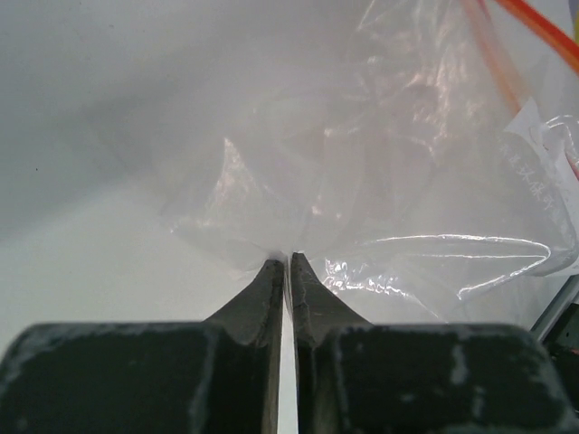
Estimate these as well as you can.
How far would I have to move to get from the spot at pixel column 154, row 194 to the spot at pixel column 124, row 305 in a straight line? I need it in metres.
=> 0.064 m
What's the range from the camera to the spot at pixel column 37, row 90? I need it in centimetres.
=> 17.0 cm
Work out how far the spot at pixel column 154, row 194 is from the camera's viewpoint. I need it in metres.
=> 0.200 m
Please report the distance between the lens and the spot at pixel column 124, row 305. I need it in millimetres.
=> 195 mm
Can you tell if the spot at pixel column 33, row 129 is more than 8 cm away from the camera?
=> yep
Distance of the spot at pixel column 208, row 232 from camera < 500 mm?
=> yep
